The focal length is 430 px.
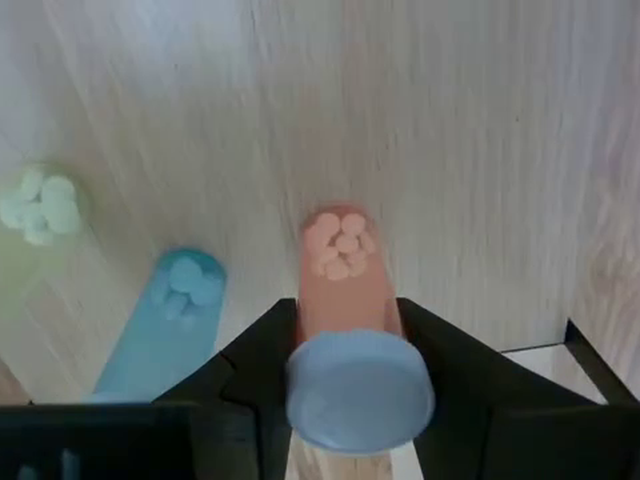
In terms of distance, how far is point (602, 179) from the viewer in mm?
176

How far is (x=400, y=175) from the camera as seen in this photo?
0.395 feet

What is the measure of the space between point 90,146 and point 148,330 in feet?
0.165

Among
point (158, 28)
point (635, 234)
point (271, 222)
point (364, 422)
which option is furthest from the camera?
point (635, 234)

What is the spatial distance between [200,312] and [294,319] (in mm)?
39

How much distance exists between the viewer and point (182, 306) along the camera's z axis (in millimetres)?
117

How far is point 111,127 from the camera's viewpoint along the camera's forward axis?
10.8cm

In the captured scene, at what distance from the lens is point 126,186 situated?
0.382 feet

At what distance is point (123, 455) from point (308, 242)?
0.085m

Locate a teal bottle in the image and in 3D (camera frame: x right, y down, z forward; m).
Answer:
(168, 320), at (-0.040, 0.021, 0.111)

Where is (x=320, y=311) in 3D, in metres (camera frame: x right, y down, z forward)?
(0.000, 0.015, 0.090)

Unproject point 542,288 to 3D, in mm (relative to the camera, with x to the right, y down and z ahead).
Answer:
(73, 16, 144)

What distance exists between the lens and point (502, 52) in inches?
4.19

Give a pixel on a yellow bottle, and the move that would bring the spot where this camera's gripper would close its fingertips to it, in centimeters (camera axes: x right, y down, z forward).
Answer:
(19, 240), offset (-7.8, -2.0, -1.0)

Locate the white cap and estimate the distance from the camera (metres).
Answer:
(356, 384), 0.075 metres

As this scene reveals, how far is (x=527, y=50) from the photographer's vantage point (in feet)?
0.349

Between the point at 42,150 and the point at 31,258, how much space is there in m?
0.030

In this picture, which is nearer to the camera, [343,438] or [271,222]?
[343,438]

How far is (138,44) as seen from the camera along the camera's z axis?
0.099 metres

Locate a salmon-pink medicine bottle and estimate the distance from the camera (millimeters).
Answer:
(346, 300), 91 millimeters

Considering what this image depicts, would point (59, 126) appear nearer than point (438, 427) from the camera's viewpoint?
No
